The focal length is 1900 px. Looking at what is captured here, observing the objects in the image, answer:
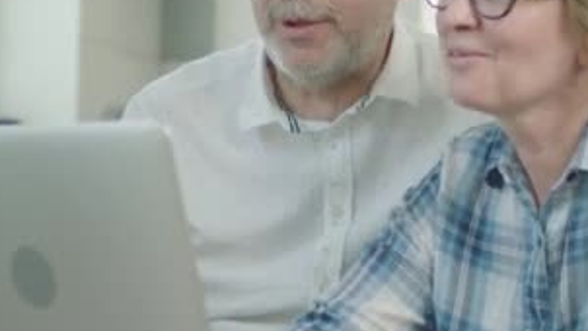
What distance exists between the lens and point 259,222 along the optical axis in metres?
2.10

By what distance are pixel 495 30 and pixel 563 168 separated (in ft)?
0.47

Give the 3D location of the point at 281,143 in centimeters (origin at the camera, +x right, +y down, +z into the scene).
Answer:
(-1, -3, 213)

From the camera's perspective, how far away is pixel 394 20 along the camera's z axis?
2196 mm

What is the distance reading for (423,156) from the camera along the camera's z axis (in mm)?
2084

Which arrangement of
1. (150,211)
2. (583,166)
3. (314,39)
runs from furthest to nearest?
1. (314,39)
2. (583,166)
3. (150,211)

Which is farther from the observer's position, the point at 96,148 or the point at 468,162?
the point at 468,162

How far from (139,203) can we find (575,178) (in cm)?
52

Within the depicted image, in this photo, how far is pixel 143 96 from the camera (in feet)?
7.42

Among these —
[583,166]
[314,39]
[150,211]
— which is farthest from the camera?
[314,39]

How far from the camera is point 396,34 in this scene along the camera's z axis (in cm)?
217

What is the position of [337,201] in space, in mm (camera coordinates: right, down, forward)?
(47, 39, 2065)

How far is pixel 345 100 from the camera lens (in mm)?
2140

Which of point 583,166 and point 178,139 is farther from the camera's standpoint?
point 178,139

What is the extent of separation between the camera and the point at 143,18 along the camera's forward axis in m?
4.74

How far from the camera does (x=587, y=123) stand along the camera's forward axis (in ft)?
5.30

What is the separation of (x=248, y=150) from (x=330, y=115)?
100 mm

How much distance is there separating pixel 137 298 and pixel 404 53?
0.96 m

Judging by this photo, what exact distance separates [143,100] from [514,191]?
2.34 feet

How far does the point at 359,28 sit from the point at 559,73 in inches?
20.4

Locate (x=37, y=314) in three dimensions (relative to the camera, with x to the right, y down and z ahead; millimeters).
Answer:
(-179, 104, 1333)

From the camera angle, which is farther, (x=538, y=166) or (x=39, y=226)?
(x=538, y=166)

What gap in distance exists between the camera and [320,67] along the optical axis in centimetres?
208
